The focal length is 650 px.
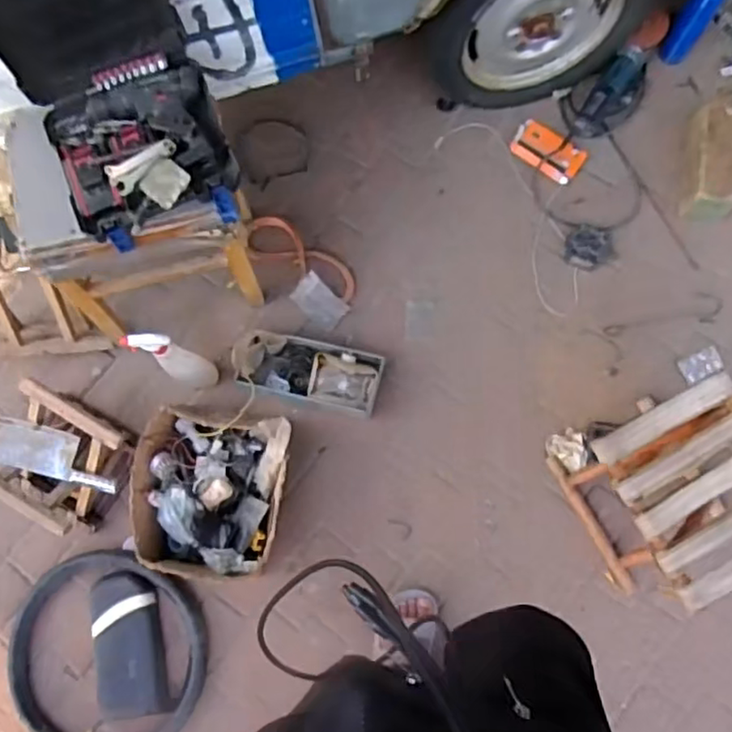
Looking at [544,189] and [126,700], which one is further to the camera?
[544,189]

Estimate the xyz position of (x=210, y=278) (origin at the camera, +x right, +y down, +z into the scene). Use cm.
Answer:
(-33.7, -18.2, 141.2)

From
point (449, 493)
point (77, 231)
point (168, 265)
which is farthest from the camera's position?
point (449, 493)

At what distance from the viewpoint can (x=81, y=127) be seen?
1052mm

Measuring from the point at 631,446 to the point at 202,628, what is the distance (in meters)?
0.905

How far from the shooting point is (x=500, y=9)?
1.286 m

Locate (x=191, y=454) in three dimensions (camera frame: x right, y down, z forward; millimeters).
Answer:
(-358, 185, 1300)

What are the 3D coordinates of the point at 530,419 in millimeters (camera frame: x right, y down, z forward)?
(346, 119, 1375)

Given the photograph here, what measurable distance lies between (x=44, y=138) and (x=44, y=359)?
547 mm

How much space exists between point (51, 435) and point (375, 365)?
678 mm

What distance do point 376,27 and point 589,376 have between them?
0.787 m

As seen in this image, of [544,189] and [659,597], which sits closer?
[659,597]

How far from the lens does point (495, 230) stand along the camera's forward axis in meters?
1.467

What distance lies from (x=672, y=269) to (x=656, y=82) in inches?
16.67

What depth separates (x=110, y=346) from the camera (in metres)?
1.421

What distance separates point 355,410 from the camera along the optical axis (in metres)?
1.328

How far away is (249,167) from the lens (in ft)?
4.935

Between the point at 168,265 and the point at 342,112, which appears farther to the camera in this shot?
the point at 342,112

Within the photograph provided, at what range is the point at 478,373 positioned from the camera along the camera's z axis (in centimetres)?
140.9

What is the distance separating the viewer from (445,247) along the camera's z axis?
147.7cm

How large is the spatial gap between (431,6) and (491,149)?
388 millimetres

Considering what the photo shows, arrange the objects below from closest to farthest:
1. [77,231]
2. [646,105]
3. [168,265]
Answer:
[77,231] < [168,265] < [646,105]

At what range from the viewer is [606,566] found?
127.6cm
